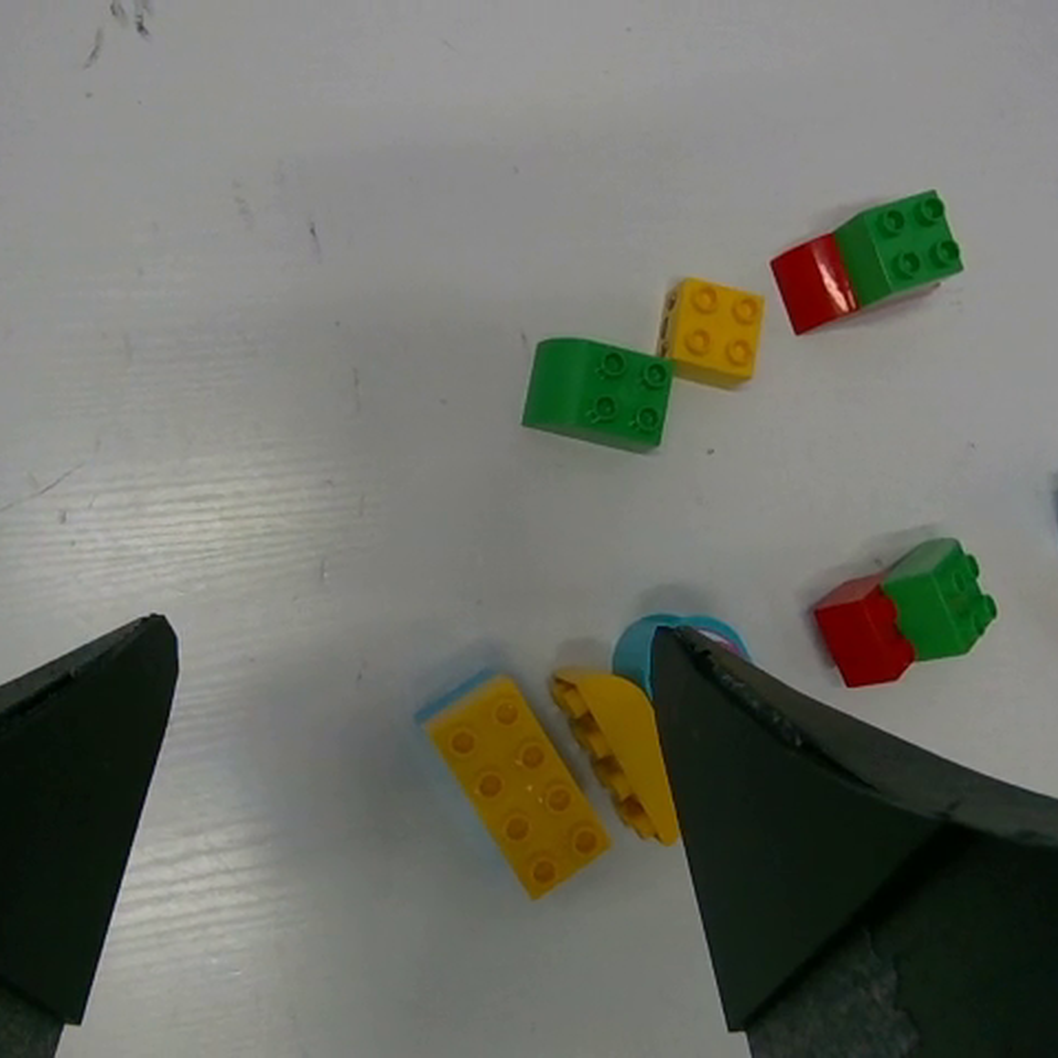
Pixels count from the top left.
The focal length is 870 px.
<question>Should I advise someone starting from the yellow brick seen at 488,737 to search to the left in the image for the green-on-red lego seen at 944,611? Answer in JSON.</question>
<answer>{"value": "no"}</answer>
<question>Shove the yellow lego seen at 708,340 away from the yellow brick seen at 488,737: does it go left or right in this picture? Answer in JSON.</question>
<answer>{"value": "right"}</answer>
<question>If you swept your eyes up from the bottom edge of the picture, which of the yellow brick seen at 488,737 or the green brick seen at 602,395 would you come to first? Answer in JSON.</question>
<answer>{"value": "the yellow brick"}</answer>
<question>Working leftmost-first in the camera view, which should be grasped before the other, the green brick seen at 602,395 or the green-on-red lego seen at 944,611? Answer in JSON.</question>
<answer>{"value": "the green brick"}</answer>
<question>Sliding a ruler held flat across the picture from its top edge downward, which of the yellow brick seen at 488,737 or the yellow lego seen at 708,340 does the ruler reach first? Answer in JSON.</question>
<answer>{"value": "the yellow lego"}</answer>
